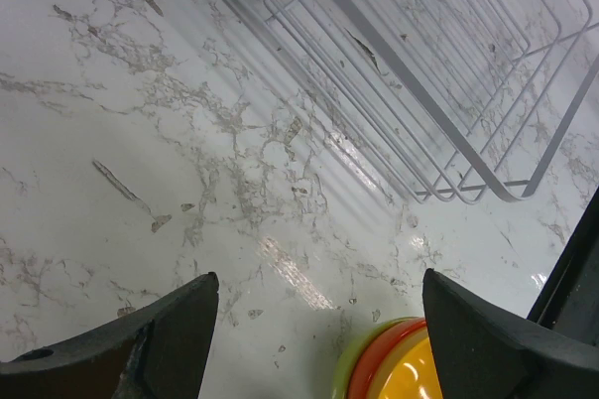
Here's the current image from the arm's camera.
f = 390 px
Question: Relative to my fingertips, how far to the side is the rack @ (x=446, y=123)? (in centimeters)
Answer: 7.9 to the right

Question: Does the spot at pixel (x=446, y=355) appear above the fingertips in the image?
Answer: no

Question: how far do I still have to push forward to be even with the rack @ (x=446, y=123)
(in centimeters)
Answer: 12.6

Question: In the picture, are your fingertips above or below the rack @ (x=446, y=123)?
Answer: below

